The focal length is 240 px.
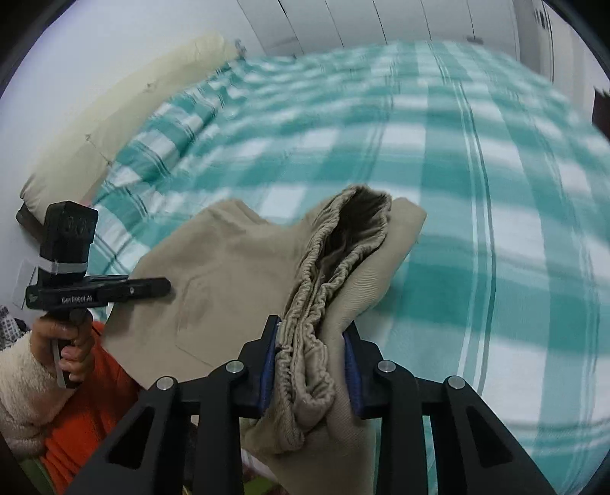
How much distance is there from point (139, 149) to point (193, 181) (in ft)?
0.955

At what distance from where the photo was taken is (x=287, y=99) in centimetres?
62.1

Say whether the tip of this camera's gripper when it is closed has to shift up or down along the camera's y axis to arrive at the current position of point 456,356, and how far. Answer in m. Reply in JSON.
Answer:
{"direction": "down", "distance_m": 0.046}

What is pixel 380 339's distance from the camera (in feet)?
0.636

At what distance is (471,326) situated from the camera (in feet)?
0.557

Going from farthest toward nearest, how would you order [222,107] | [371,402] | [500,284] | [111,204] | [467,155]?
[222,107] > [111,204] > [467,155] > [500,284] > [371,402]

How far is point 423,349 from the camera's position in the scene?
0.175 metres

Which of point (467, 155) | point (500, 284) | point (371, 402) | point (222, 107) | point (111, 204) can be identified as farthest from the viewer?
point (222, 107)

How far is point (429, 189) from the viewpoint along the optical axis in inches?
10.64

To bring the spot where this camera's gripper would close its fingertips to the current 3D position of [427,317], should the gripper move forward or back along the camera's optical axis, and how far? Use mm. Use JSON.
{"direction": "forward", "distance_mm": 60}

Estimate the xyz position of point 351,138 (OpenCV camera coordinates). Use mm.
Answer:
(79, -226, 384)

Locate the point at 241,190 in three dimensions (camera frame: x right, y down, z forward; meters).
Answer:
(-0.128, -0.135, 0.418)

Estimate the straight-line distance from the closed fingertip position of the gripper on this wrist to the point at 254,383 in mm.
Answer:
62

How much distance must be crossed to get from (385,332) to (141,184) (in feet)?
2.391

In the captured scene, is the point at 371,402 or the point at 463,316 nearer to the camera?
the point at 371,402

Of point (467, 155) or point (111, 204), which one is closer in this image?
point (467, 155)

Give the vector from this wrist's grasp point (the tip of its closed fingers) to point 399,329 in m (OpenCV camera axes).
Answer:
(0.080, 0.025, 0.063)

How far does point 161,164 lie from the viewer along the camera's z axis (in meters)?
0.608

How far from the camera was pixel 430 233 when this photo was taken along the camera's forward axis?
9.36 inches

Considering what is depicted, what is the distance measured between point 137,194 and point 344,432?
0.729m

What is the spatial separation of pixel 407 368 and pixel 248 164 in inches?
18.49

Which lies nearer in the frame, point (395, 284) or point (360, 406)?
point (360, 406)

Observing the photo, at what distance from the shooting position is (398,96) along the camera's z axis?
0.420 m

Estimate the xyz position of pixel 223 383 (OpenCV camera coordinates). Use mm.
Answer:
(-28, 40, 65)

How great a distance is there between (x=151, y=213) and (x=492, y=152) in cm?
80.0

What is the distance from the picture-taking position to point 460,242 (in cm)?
21.8

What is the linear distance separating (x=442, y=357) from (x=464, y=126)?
16.04 inches
